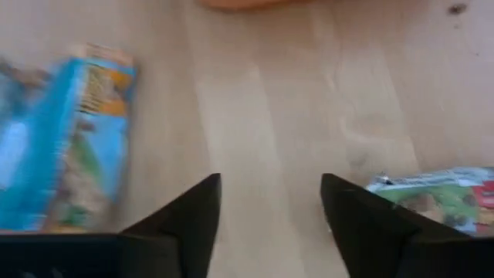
Prompt: The greenish bar at column 440, row 192: still ahead of the fingertips after they advance 1.6 cm in the direction they face?
Response: Yep

Prompt: If the gripper were to line up with the greenish bar at column 440, row 192, would it shift left or right?
Response: Right

Prompt: Would the gripper still be short of the blue bar at column 69, row 139 after advancing 10 cm in the direction it points?
Response: Nope

Prompt: Find how much the greenish bar at column 440, row 192 is above or below the end effector axis, per the wrist camera. (Unit: centimeters)
Response: Down: 3.0 cm

Prompt: Relative to the gripper's current aim, how far over and up or down is the blue bar at column 69, row 139 (centimeters)?
Response: Left: 12.0 cm, up: 0.4 cm

